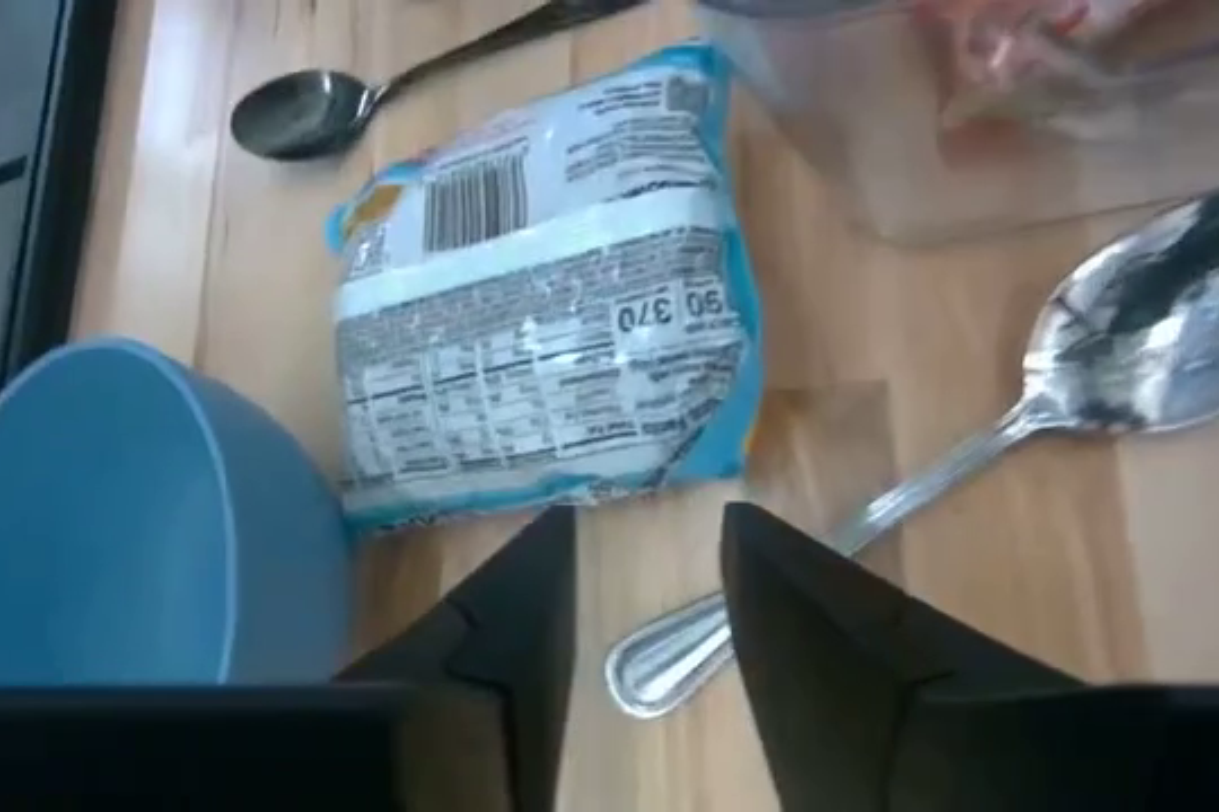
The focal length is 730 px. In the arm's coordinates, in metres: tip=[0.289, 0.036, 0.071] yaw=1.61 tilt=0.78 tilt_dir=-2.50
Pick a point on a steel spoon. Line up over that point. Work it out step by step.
Steel spoon: at (1170, 328)
Going straight down, the gripper lands at: (801, 569)
Error right in the image ≈ 0.080 m
Error up in the image ≈ 0.043 m
Image right, in the arm's axes = (cos(yaw), sin(yaw)) = (cos(1.61), sin(1.61)) = (-0.039, 0.999)
Image up, in the arm's axes = (-sin(yaw), cos(yaw)) = (-0.999, -0.039)
Move = error right × image right + error up × image up = 0.080 × (-0.039, 0.999) + 0.043 × (-0.999, -0.039) = (-0.046, 0.078) m
Target = tip + move = (0.289, 0.036) + (-0.046, 0.078) = (0.243, 0.114) m
Distance to move = √((-0.046)² + 0.078²) = 0.091 m
Lined up to begin with (within 0.02 m)? 0.091 ≥ 0.02, so no
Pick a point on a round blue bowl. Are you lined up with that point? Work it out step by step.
Round blue bowl: at (138, 555)
Going straight down, the gripper lands at: (801, 569)
Error right in the image ≈ -0.224 m
Error up in the image ≈ 0.010 m
Image right, in the arm's axes = (cos(yaw), sin(yaw)) = (cos(1.61), sin(1.61)) = (-0.039, 0.999)
Image up, in the arm's axes = (-sin(yaw), cos(yaw)) = (-0.999, -0.039)
Move = error right × image right + error up × image up = -0.224 × (-0.039, 0.999) + 0.010 × (-0.999, -0.039) = (-0.001, -0.224) m
Target = tip + move = (0.289, 0.036) + (-0.001, -0.224) = (0.288, -0.188) m
Distance to move = √((-0.001)² + (-0.224)²) = 0.224 m
Lined up (within 0.02 m)? 0.224 ≥ 0.02, so no
